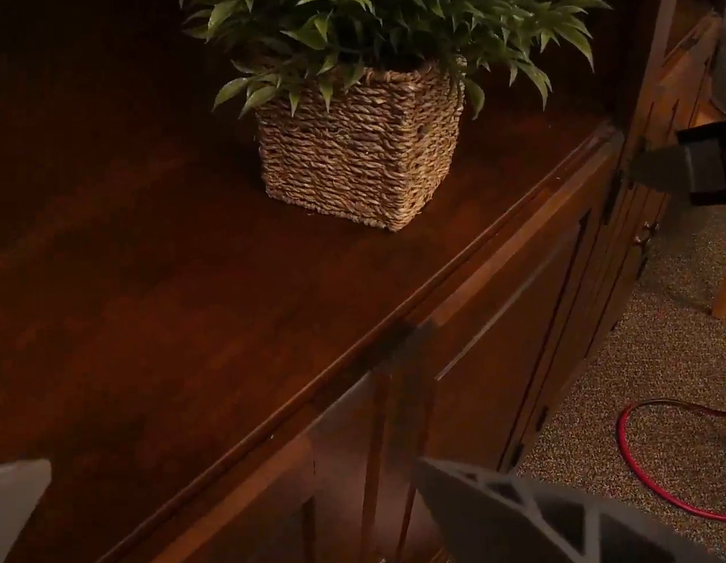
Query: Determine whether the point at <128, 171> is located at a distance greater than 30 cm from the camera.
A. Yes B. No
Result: A
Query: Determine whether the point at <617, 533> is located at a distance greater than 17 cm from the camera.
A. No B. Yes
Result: A
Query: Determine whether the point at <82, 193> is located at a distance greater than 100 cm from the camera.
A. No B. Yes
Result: A
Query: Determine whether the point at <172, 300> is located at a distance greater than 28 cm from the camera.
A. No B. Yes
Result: B
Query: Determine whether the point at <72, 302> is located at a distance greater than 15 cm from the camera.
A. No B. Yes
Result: B
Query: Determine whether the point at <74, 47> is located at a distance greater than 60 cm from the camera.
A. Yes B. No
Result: B
